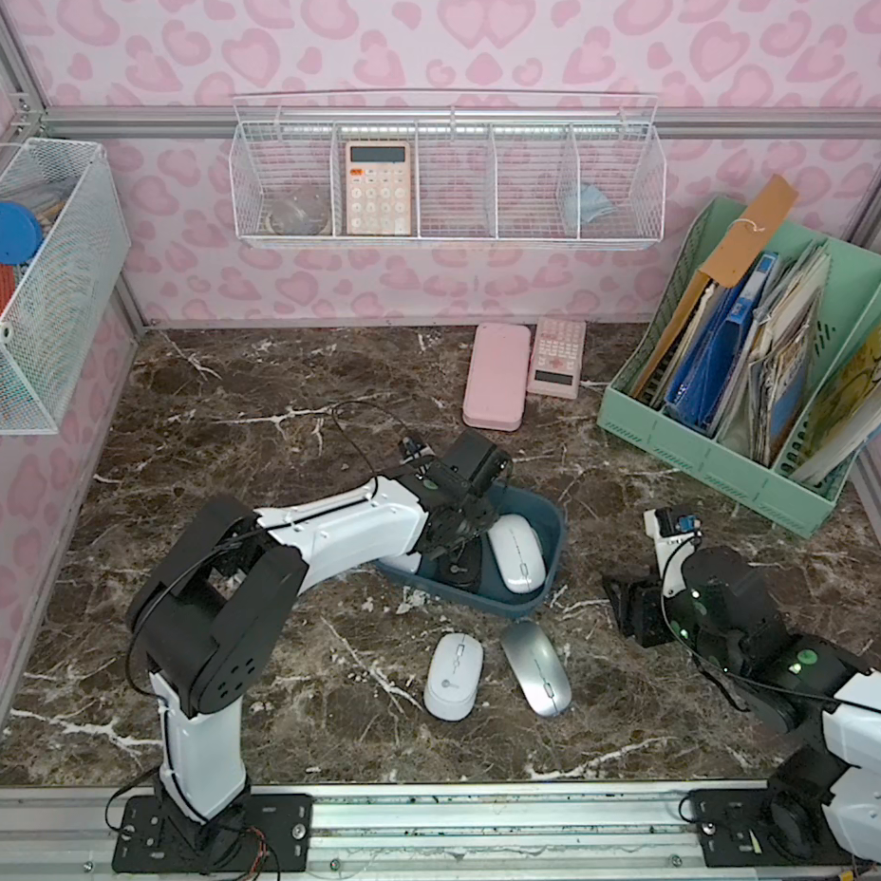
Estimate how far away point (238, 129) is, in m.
0.933
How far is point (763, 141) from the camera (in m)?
1.019
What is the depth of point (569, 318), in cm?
125.5
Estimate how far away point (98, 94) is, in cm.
95.8
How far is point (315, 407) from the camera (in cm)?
111.8
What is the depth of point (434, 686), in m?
0.825
